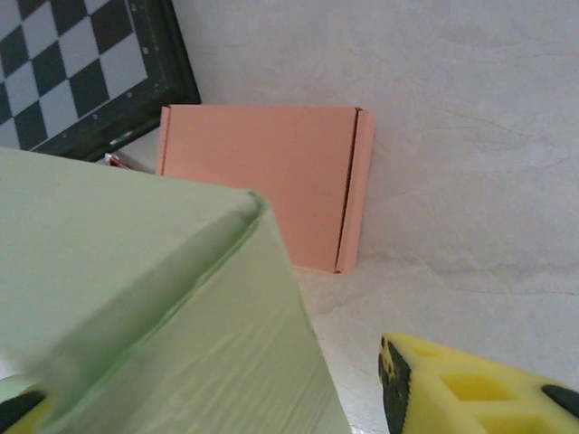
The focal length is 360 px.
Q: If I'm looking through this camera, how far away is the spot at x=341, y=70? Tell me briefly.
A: Maybe 25.9 cm.
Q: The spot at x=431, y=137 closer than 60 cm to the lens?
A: yes
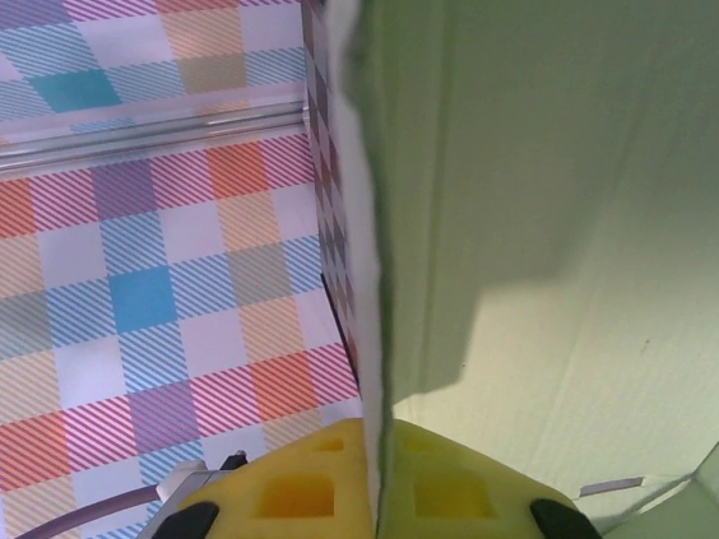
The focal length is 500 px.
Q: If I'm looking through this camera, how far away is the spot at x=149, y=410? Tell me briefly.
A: Maybe 72.3 cm.
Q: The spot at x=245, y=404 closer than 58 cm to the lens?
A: no
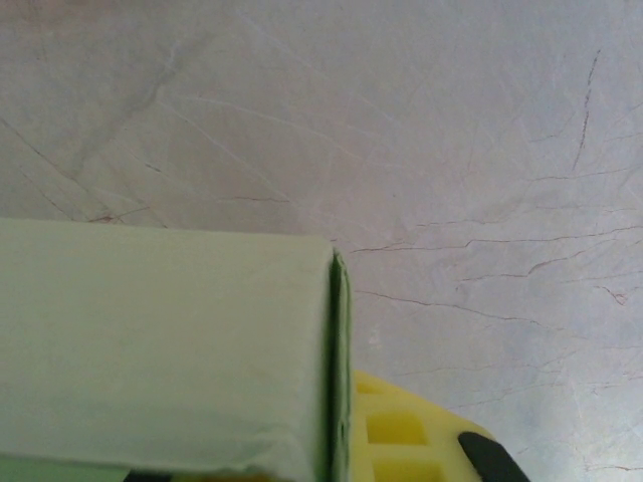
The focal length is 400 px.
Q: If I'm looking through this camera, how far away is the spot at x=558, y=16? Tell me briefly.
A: Maybe 14.5 cm.
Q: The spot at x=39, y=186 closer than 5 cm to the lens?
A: no
